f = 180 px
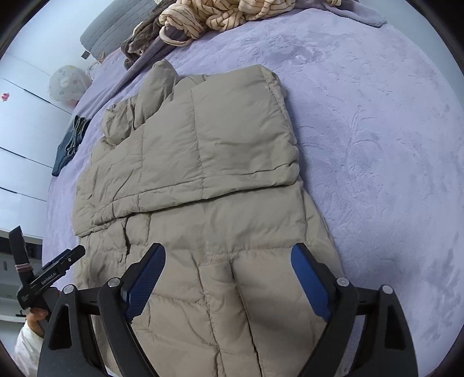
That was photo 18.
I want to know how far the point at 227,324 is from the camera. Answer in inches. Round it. About 5 in.
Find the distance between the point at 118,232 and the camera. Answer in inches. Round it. It's 10 in away.
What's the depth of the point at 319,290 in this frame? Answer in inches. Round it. Somewhere near 3 in.
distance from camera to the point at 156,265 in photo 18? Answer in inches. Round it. 4 in.
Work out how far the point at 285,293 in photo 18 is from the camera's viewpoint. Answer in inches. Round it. Maybe 5 in.
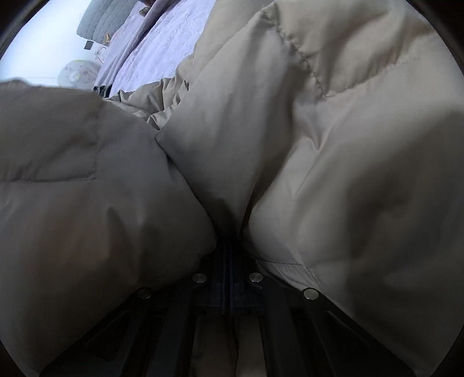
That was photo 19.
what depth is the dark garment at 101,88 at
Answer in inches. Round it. Roughly 20 in.
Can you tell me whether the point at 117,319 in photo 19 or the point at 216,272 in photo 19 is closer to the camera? The point at 117,319 in photo 19, it seems.
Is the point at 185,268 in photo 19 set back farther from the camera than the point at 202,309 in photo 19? yes
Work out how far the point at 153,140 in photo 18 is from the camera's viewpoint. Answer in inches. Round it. The camera is 9 in from the point at 153,140 in photo 18.
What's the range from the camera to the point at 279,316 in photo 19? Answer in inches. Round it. The point at 279,316 in photo 19 sits about 2 in away.
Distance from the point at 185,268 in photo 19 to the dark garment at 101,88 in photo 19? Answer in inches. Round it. Close to 33 in.
